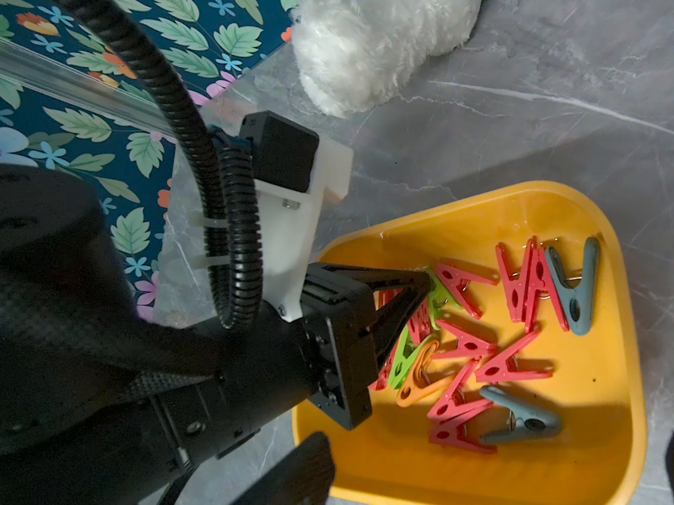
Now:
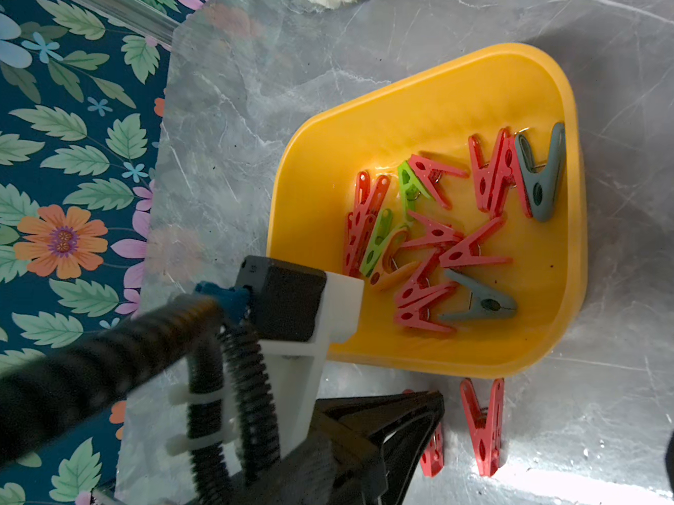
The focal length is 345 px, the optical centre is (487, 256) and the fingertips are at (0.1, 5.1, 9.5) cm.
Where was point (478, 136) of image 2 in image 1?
[504, 245]
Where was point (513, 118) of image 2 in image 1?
[540, 229]
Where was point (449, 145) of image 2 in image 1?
[475, 254]
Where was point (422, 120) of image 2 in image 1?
[447, 233]
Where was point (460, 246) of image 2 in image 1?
[496, 360]
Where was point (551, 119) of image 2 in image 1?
[582, 233]
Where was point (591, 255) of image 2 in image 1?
[643, 377]
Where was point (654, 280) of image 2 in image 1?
out of view
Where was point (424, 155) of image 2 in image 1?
[449, 262]
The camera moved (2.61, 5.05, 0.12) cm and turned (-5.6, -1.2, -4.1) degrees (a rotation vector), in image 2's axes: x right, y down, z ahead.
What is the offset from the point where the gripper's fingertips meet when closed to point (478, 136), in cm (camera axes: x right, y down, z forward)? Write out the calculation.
Same point in image 1: (504, 245)
Lens distortion: small, but non-square pixels can throw off triangulation
Depth ≈ 25.3 cm
Right of the camera ≈ -0.7 cm
Down from the camera ≈ -8.2 cm
From the fingertips = (right, down, depth) - fingertips = (-0.7, -8.2, 25.3) - (0.1, 5.1, 9.5) = (-0.8, -13.3, 15.8) cm
Would closing now pinch that exact spot? no
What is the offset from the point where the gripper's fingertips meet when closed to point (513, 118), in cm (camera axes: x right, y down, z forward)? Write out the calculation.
Same point in image 1: (540, 229)
Lens distortion: small, but non-square pixels can throw off triangulation
Depth ≈ 23.3 cm
Right of the camera ≈ 1.7 cm
Down from the camera ≈ -8.7 cm
From the fingertips = (right, down, depth) - fingertips = (1.7, -8.7, 23.3) - (0.1, 5.1, 9.5) = (1.6, -13.8, 13.8) cm
Would closing now pinch that exact spot? no
